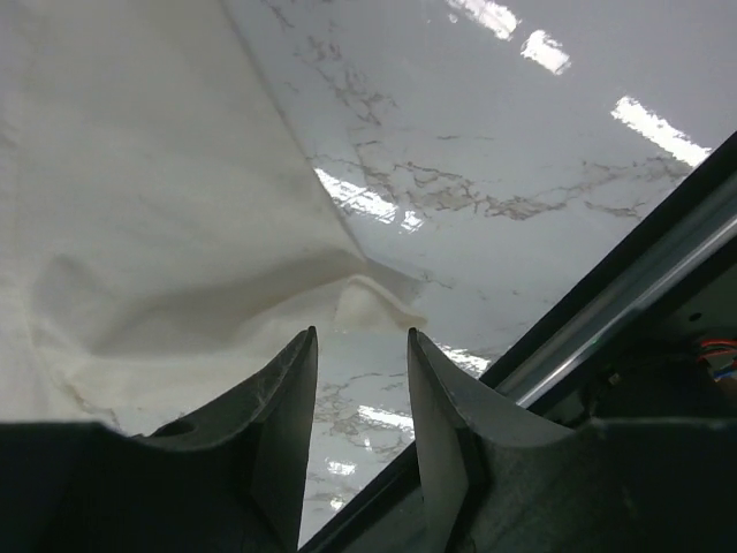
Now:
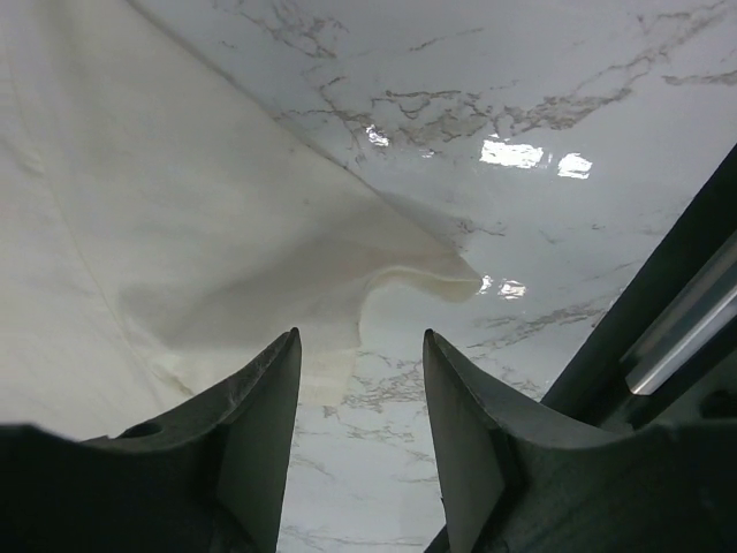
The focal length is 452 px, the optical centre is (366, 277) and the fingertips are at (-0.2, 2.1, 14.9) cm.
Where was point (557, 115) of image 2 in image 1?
[518, 210]
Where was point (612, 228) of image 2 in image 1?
[525, 295]
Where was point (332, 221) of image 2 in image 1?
[317, 253]
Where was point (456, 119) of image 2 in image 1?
[451, 195]
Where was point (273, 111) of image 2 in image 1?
[308, 151]
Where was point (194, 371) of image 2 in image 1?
[102, 381]
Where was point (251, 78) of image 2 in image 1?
[300, 120]
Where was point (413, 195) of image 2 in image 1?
[396, 245]
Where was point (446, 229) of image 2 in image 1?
[411, 276]
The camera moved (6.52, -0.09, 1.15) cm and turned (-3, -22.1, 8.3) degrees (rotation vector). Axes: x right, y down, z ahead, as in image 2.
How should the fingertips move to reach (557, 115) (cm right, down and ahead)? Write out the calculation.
Same point in image 1: (518, 210)
Lens distortion: small
Corrected for the turn = (518, 210) rotated by (3, 22.1, -8.3) degrees = (740, 124)
Shift in x = 740 - 557 = 183 px
Pixels from centre = 740 - 366 = 374 px
Depth = (focal length × move right - pixels from centre × move ahead) / shift = (452 × 6.52 - 374 × 1.15) / 183 = (2947.04 - 430.1) / 183 = 2516.94 / 183 = 13.8 cm
Right of the camera = (x - centre x) × depth / focal length = (557 - 366) × 13.8 / 452 = 5.8 cm
Down from the camera = (y - centre y) × depth / focal length = (115 - 277) × 13.8 / 452 = -4.9 cm
From the fingertips = (right, down, depth) - fingertips = (5.8, -4.9, 13.8) - (-0.2, 2.1, 14.9) = (6.0, -7.0, -1.1) cm
Between the fingers? no
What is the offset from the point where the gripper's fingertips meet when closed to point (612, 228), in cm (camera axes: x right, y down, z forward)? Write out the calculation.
Same point in image 1: (525, 295)
Lens distortion: small
Corrected for the turn = (525, 295) rotated by (3, 22.1, -8.3) degrees = (765, 229)
Shift in x = 765 - 612 = 153 px
Pixels from centre = 765 - 366 = 399 px
Depth = (focal length × move right - pixels from centre × move ahead) / shift = (452 × 6.52 - 399 × 1.15) / 153 = (2947.04 - 458.85) / 153 = 2488.19 / 153 = 16.3 cm
Right of the camera = (x - centre x) × depth / focal length = (612 - 366) × 16.3 / 452 = 8.9 cm
Down from the camera = (y - centre y) × depth / focal length = (228 - 277) × 16.3 / 452 = -1.8 cm
From the fingertips = (right, down, depth) - fingertips = (8.9, -1.8, 16.3) - (-0.2, 2.1, 14.9) = (9.1, -3.9, 1.4) cm
Between the fingers? no
